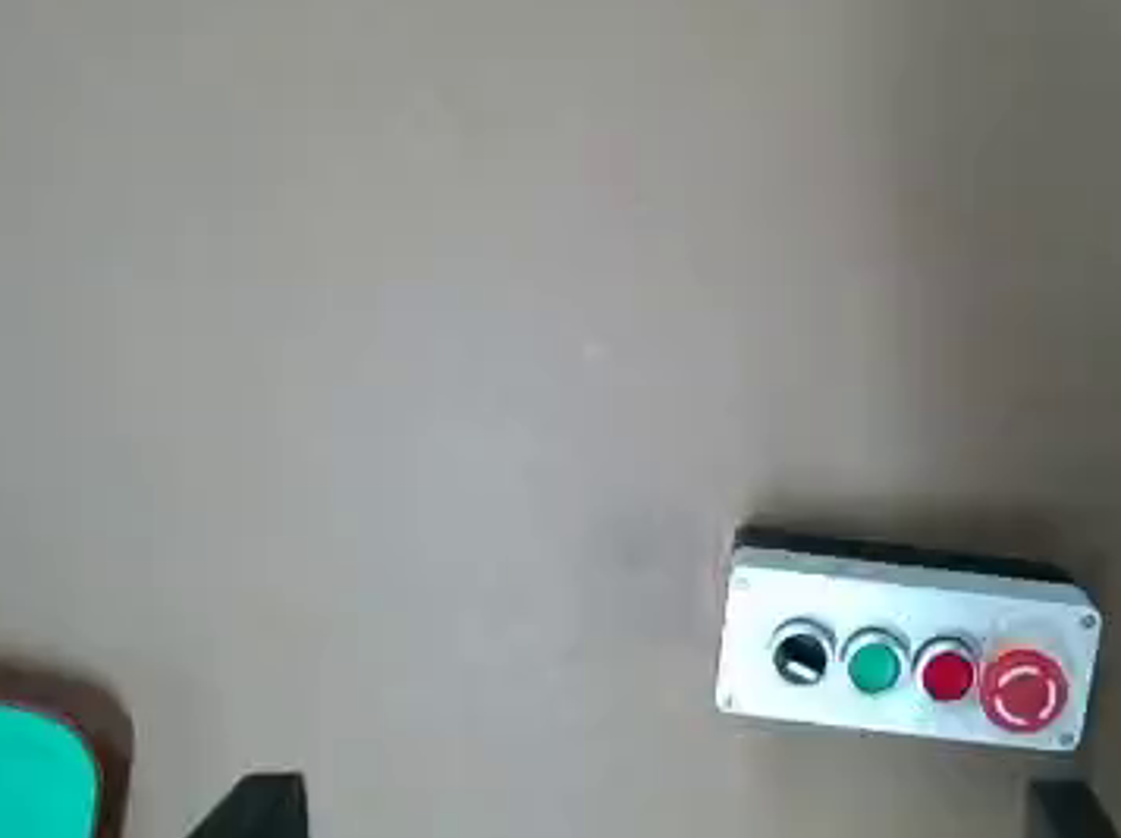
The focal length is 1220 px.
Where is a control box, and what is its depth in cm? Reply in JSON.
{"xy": [843, 635], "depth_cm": 55.5}
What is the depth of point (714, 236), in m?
0.592
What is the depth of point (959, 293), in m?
0.596
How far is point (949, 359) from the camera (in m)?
0.602
